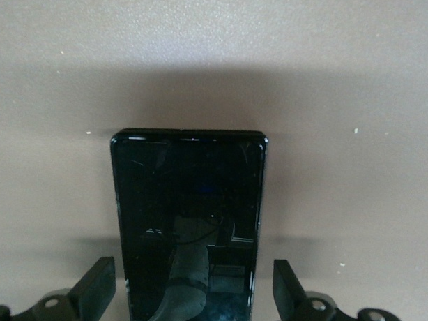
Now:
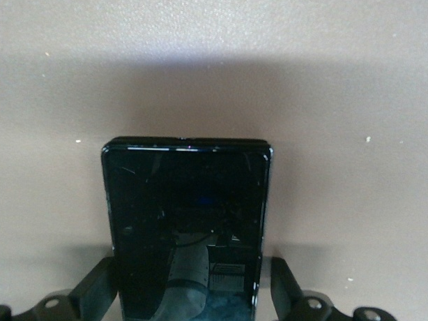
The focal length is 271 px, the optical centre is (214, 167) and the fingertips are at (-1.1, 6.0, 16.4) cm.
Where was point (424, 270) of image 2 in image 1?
[410, 257]
